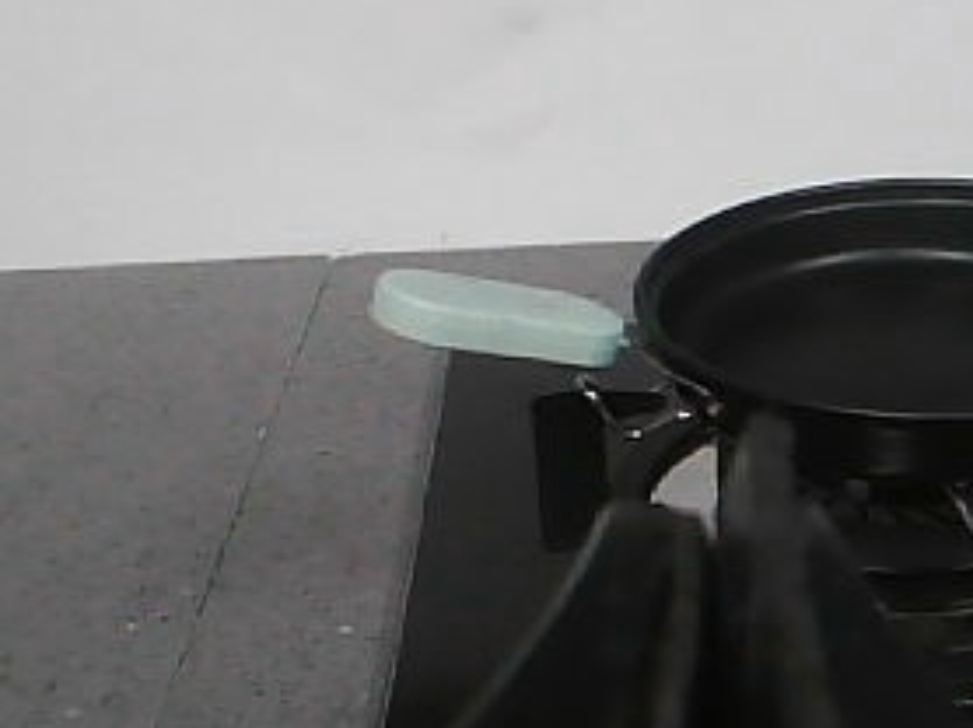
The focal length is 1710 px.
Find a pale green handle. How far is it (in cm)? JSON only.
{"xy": [453, 313], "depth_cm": 41.3}
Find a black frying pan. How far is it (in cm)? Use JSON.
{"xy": [943, 330], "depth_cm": 54.2}
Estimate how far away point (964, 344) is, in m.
0.533
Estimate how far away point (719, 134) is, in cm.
76.5
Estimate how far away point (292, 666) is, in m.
0.482
